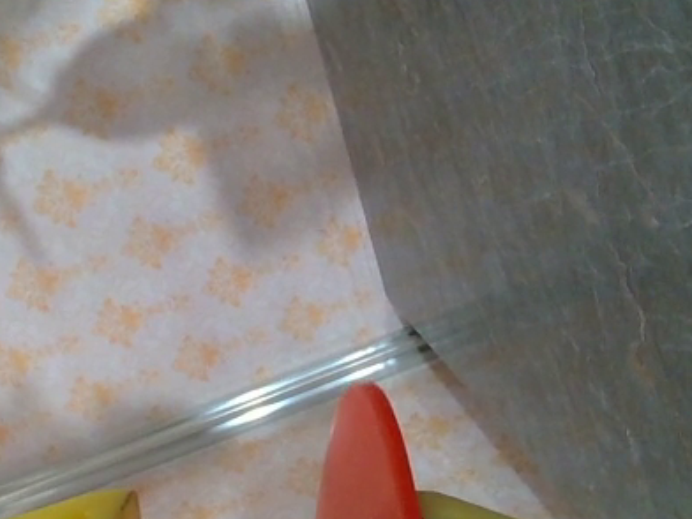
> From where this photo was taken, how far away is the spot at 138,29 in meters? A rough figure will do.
0.61 m
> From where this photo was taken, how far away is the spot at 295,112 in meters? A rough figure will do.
0.68 m
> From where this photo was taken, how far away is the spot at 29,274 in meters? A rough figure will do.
0.66 m
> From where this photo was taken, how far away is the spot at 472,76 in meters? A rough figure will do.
0.38 m
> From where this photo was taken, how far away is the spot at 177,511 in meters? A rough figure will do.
0.67 m
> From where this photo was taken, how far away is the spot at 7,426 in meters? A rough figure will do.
0.71 m
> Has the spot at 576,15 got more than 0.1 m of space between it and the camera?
yes
